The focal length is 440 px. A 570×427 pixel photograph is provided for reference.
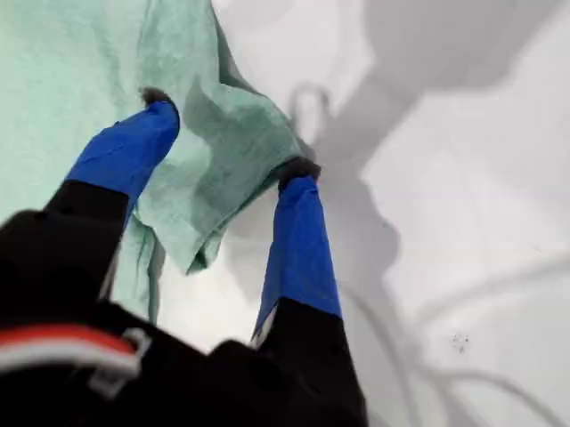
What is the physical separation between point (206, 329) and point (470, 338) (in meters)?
0.145

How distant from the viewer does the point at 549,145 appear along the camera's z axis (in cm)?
13.9

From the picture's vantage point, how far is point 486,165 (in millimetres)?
151

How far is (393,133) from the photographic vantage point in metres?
0.163

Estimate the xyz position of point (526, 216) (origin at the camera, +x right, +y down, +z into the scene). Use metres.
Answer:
(0.083, 0.001, 0.150)

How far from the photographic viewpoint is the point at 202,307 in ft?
0.823

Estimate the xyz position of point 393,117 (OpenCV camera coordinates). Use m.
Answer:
(0.041, -0.035, 0.161)

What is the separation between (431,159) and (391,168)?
0.015 metres

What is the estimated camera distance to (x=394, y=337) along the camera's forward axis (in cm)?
19.3

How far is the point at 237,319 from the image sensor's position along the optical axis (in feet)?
0.781

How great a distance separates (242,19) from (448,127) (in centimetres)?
9.3

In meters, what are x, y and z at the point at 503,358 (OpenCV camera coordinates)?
(0.086, 0.056, 0.172)

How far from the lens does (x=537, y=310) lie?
0.159m

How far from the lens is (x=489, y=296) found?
16.6 centimetres

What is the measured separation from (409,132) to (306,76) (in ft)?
0.151

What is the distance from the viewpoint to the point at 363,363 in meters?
0.206

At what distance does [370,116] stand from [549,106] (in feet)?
0.187

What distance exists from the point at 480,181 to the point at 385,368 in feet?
0.322
